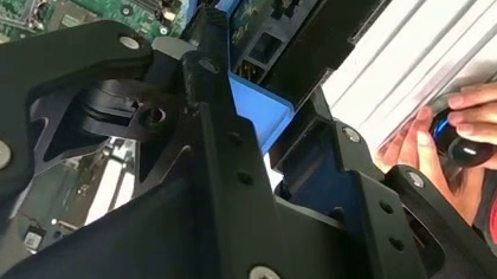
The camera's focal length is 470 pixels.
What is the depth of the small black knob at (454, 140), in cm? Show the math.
Real size ≈ 5.8 cm
Endpoints: (433, 123), (482, 162)
Size in pixels = √((482 − 433)² + (162 − 123)²) = 63 px
Depth = focal length × real size / size in pixels = 470 × 5.8 / 63 = 43.3 cm
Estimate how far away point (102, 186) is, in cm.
48.3
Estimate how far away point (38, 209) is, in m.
0.41
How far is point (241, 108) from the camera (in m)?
0.12
